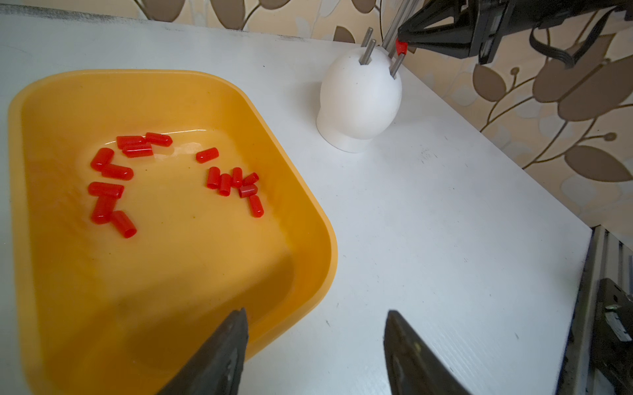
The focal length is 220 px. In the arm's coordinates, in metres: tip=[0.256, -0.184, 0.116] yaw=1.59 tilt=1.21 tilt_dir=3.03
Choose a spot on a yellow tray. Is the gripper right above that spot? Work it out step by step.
Yellow tray: pixel (122, 303)
Going straight down, the gripper lands at: (271, 357)
Error right in the picture ≈ -0.112 m
Error up in the picture ≈ 0.026 m
Picture right, in the arm's axes = (cos(yaw), sin(yaw)) = (cos(1.59), sin(1.59)) = (-0.019, 1.000)
Picture up, in the arm's axes = (-sin(yaw), cos(yaw)) = (-1.000, -0.019)
Move = error right × picture right + error up × picture up = -0.112 × (-0.019, 1.000) + 0.026 × (-1.000, -0.019) = (-0.024, -0.112) m
Goal = tip + move = (0.256, -0.184) + (-0.024, -0.112) = (0.232, -0.296) m
Length of the move = √((-0.024)² + (-0.112)²) = 0.115 m
Lined up (within 0.02 m)? 0.115 ≥ 0.02, so no
